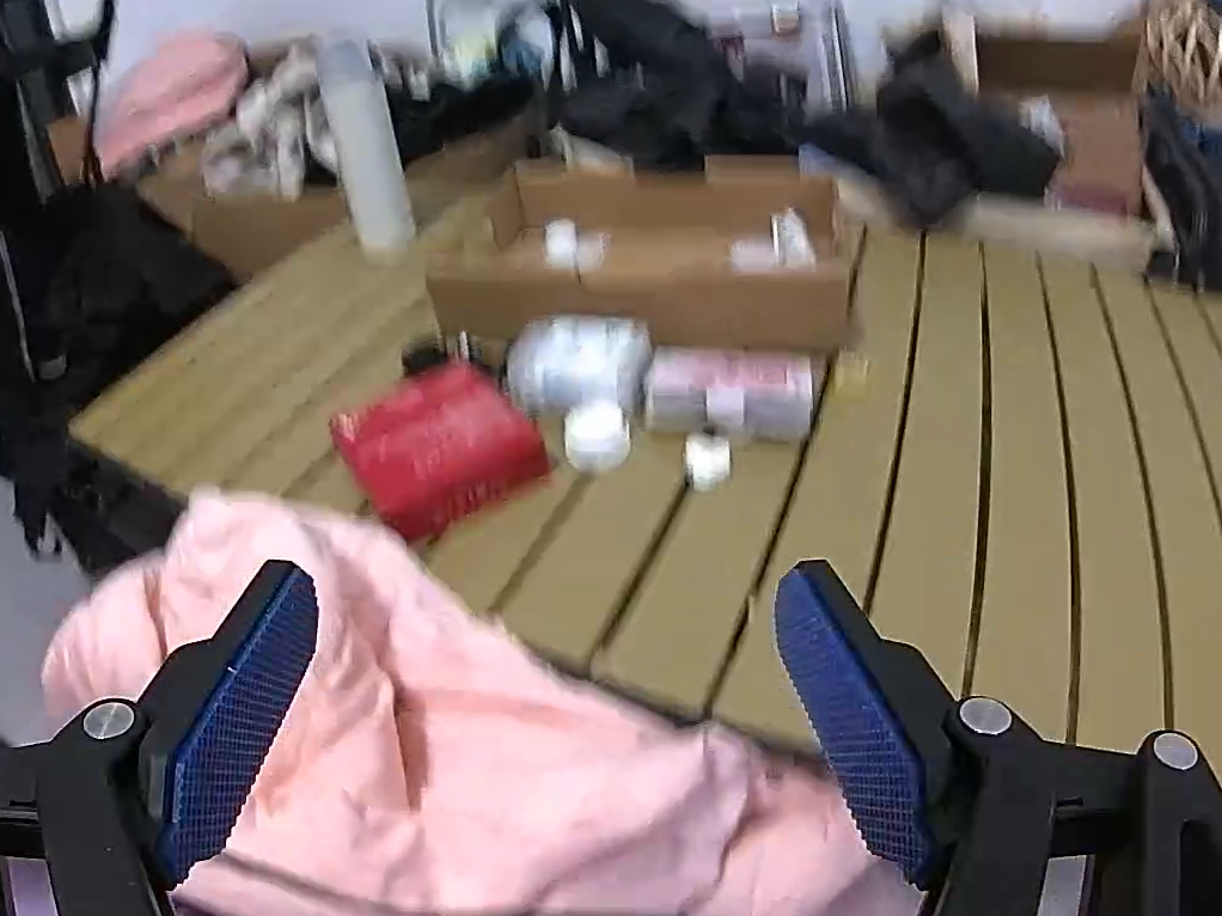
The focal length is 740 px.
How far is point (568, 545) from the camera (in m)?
0.400
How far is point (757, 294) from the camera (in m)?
0.484
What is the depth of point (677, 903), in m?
0.237
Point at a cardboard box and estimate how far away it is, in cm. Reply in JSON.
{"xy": [668, 276], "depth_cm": 49.8}
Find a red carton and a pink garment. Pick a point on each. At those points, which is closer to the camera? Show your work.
Red carton: at (437, 449), depth ≈ 43.0 cm
Pink garment: at (437, 773), depth ≈ 27.1 cm
Compare the depths: 27.1 < 43.0
Closer to the camera: pink garment
